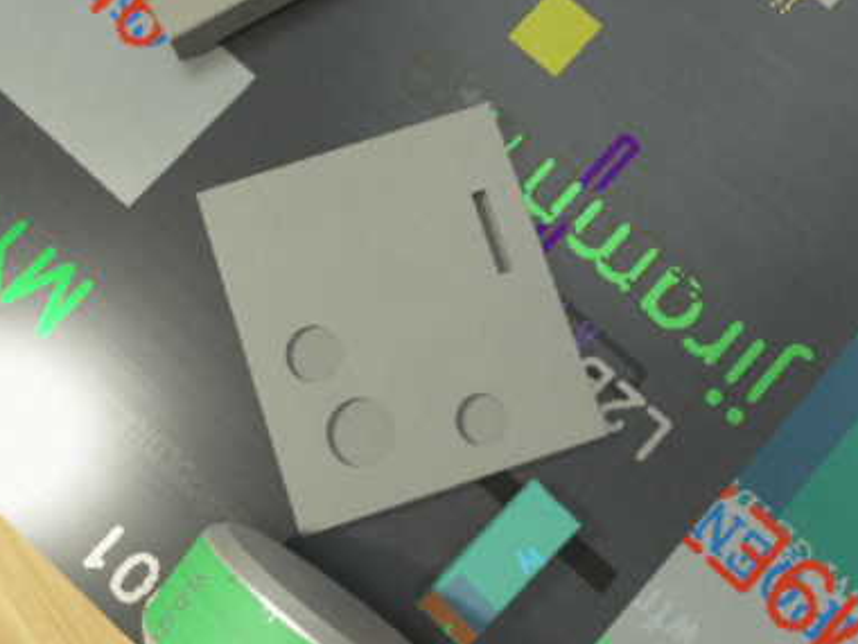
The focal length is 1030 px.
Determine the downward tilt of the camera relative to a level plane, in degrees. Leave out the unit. 81
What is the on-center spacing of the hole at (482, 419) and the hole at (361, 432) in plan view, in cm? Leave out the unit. 4
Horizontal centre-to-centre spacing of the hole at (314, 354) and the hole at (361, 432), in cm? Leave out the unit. 3
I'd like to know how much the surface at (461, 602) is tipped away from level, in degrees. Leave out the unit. 0
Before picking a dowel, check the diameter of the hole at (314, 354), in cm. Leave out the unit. 2
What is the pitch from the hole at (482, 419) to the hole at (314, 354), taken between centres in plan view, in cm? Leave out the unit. 6
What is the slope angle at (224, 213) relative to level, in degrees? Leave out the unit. 0
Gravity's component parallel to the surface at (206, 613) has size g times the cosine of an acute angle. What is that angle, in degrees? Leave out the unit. 52
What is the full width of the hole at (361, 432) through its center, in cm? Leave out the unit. 2
